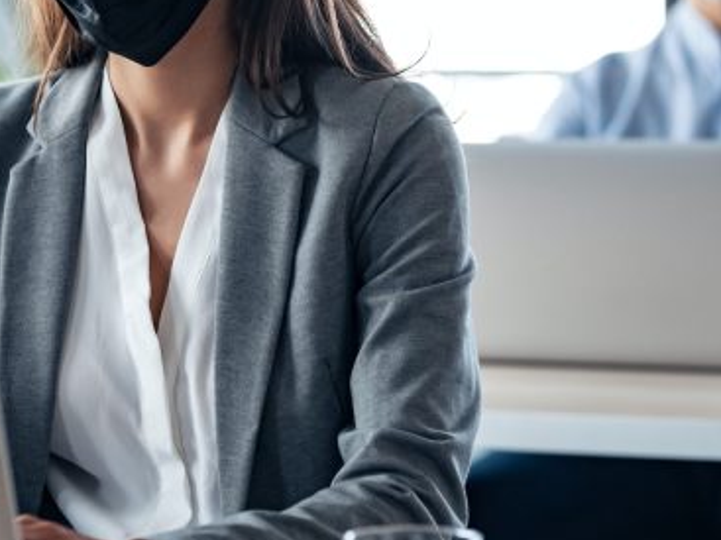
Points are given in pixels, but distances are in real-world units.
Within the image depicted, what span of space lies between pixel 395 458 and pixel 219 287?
0.23m

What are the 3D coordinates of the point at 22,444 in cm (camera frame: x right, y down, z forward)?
(-26, 14, 172)

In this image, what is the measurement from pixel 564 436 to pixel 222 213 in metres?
0.60

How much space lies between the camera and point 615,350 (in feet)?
7.98

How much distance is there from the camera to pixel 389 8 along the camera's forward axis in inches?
184

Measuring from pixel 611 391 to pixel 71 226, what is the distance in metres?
0.74

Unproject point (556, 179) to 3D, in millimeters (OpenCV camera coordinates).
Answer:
(208, -96, 2375)

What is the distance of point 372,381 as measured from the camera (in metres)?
1.60

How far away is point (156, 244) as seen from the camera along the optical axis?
1775mm

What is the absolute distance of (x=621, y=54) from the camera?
316cm

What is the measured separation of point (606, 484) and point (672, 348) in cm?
27

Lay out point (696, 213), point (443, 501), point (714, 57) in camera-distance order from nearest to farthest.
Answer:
point (443, 501) < point (696, 213) < point (714, 57)

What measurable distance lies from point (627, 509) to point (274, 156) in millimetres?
1035

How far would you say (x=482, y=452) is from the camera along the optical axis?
272 centimetres

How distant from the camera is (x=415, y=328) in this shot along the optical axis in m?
1.60

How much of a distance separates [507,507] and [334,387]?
39.3 inches

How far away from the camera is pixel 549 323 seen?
2.44 m

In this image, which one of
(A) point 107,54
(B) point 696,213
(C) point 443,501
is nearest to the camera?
(C) point 443,501

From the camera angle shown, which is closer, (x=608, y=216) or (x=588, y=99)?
(x=608, y=216)

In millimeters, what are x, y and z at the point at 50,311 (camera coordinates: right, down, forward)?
(-242, 32, 1726)

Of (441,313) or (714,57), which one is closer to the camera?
(441,313)

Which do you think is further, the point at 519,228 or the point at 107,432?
the point at 519,228

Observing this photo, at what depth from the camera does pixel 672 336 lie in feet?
7.90
